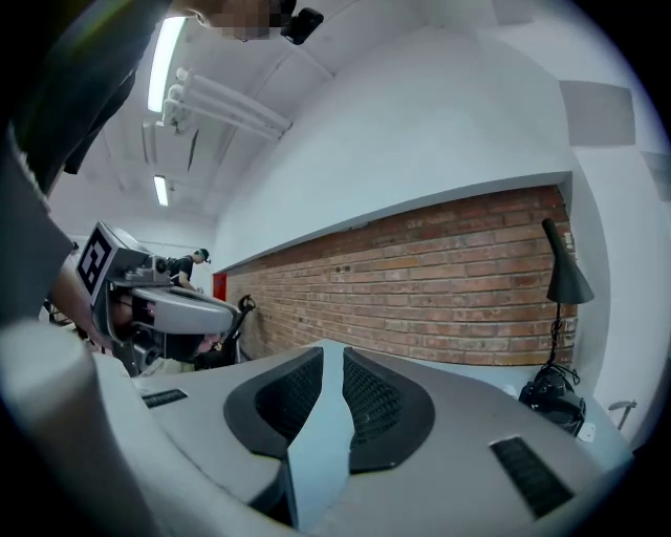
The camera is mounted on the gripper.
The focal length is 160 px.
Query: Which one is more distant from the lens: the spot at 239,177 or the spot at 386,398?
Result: As for the spot at 239,177 and the spot at 386,398, the farther away is the spot at 239,177.
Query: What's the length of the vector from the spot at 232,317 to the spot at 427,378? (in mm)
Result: The vector from the spot at 232,317 to the spot at 427,378 has a length of 170 millimeters.
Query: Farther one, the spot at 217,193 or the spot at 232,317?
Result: In terms of distance to the camera, between the spot at 217,193 and the spot at 232,317 the larger belongs to the spot at 217,193.
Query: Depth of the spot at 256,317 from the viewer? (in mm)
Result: The camera's distance to the spot at 256,317 comes out to 1766 millimeters.
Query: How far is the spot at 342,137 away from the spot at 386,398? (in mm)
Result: The Euclidean distance from the spot at 342,137 to the spot at 386,398 measures 1169 millimeters.
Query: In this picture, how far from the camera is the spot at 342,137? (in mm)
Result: The spot at 342,137 sits 834 millimeters from the camera.
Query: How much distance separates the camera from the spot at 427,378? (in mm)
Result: The distance between the lens and the spot at 427,378 is 62 millimeters.
